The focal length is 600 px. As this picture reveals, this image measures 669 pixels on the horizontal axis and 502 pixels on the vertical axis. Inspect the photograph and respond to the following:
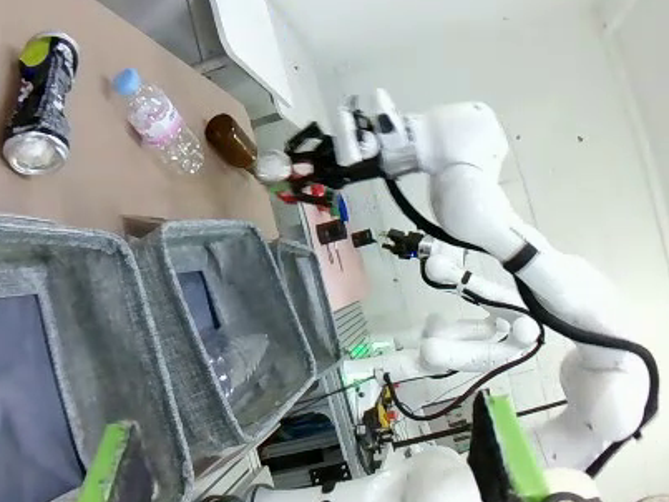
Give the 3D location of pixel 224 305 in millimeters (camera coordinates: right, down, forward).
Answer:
(-144, 71, 783)

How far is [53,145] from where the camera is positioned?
0.441m

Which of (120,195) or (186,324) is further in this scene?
(120,195)

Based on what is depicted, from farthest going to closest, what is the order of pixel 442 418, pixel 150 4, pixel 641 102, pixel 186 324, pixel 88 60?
pixel 641 102
pixel 442 418
pixel 150 4
pixel 88 60
pixel 186 324

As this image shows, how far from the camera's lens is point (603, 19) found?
2.983 meters

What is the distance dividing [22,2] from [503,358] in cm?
193.0

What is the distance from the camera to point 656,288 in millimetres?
3160

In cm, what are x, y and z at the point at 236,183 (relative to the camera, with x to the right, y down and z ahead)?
(-17.0, -11.8, 103.9)

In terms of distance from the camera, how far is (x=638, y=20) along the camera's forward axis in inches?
103.18

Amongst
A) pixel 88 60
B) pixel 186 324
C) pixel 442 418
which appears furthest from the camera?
pixel 442 418

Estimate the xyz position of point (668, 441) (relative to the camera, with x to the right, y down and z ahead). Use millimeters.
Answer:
(2076, 1144, 3197)

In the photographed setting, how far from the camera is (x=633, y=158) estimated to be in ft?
10.271

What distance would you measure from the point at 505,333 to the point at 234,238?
1619 millimetres

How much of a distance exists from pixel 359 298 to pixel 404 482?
1718mm

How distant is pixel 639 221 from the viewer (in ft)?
10.349

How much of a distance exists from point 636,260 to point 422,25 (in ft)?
5.827

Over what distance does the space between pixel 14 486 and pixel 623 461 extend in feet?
12.216

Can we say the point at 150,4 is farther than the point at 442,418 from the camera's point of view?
No

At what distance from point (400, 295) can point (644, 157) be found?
5.380ft

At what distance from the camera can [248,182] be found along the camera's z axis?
1.100m

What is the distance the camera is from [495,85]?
129.46 inches

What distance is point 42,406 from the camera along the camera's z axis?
40.6 cm

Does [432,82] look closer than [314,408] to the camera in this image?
No
